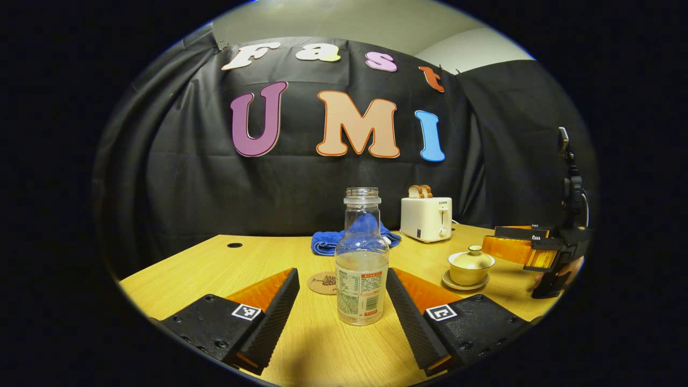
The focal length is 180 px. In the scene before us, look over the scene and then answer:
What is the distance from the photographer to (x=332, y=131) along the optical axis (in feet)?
1.89

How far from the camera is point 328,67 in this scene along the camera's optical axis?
57.2cm

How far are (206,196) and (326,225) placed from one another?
1.706ft

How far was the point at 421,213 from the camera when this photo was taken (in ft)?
1.73

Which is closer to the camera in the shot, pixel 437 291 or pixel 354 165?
pixel 437 291

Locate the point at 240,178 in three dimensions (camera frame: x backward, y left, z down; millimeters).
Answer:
(-559, 389, -82)

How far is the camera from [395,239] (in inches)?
20.53

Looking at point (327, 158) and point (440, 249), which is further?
point (327, 158)

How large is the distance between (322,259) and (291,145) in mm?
440

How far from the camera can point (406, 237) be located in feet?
1.93

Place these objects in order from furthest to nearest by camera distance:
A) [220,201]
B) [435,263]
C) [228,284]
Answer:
1. [220,201]
2. [435,263]
3. [228,284]

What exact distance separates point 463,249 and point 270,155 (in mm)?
723

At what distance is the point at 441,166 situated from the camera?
0.70 metres

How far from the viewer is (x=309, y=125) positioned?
0.57 m

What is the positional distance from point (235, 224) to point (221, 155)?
1.048 ft

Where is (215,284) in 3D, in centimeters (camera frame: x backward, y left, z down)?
(-22.8, 25.6, 19.7)

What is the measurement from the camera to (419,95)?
0.66 meters

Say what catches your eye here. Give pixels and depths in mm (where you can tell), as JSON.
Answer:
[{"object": "worktop", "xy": [204, 268]}, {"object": "water bottle", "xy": [361, 258]}, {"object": "coaster", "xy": [322, 282], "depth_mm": 296}]
